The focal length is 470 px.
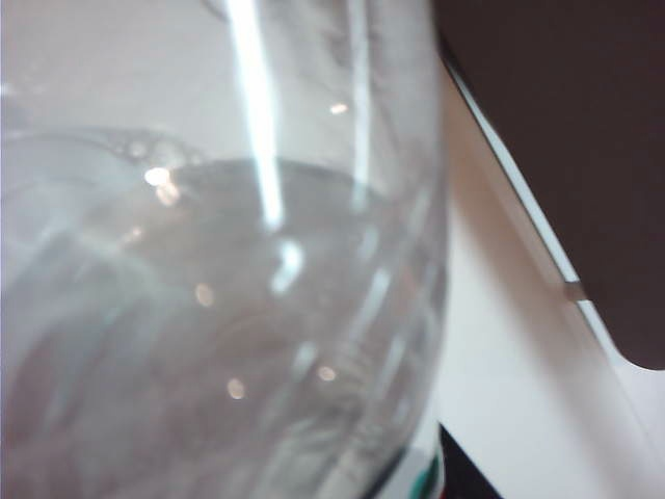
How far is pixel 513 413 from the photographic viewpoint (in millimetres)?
424

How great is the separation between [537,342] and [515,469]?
0.403ft

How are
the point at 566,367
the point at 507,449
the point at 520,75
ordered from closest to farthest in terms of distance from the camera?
the point at 507,449, the point at 520,75, the point at 566,367

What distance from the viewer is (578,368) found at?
0.50 metres

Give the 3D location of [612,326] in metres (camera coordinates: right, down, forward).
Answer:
(0.288, 0.083, 0.499)

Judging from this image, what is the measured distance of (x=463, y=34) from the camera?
0.47 m

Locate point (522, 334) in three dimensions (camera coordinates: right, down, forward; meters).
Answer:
(0.178, 0.083, 0.459)

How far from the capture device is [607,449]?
49.2cm

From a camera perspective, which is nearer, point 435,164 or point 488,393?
point 488,393

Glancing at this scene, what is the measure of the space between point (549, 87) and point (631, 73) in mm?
67

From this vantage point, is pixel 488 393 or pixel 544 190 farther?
pixel 544 190

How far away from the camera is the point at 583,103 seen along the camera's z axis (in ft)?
1.38

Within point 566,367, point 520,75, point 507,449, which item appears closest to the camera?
point 507,449

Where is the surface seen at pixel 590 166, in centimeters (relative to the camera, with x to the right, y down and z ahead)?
(23.3, -7.5, 43.9)

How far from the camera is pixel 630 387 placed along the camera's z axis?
21.54 inches

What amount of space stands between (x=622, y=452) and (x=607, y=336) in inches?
4.89

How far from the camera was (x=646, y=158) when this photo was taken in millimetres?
403

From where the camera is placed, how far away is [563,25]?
0.40 meters

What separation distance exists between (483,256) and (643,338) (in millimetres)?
188

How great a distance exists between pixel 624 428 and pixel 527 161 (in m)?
0.31

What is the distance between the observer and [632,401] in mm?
542

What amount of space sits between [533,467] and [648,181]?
10.63 inches
